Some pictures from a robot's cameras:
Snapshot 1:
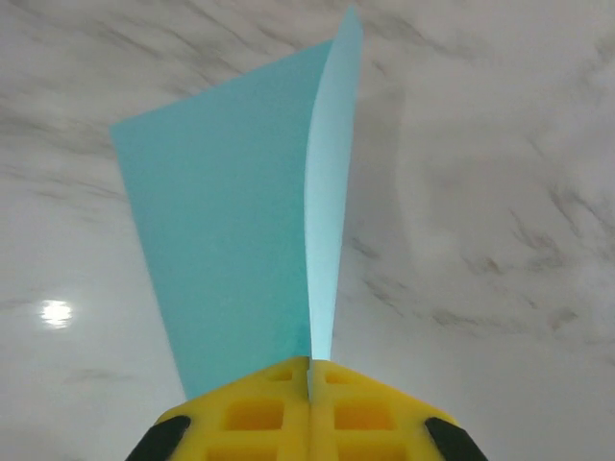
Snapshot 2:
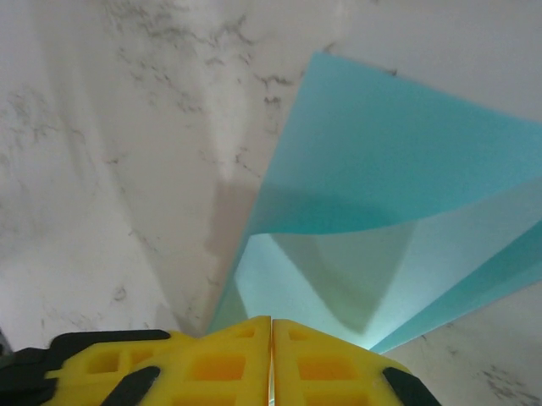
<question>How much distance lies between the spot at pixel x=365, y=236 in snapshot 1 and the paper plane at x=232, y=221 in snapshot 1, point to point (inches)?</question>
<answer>2.3</answer>
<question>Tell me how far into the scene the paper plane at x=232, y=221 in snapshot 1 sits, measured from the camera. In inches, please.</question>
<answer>6.5</answer>
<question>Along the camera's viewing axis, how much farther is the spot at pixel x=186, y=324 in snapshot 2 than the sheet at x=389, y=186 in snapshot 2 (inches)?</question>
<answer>2.2</answer>
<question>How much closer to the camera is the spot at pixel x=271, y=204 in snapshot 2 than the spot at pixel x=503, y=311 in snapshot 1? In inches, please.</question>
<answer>2.3</answer>
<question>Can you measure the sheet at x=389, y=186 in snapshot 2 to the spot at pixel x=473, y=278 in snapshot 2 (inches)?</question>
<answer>1.2</answer>
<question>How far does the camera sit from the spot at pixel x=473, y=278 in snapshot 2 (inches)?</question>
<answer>3.1</answer>
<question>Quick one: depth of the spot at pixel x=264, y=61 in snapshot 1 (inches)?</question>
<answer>6.8</answer>
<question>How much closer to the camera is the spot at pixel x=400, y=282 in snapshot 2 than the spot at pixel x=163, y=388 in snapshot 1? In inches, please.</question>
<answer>2.6</answer>
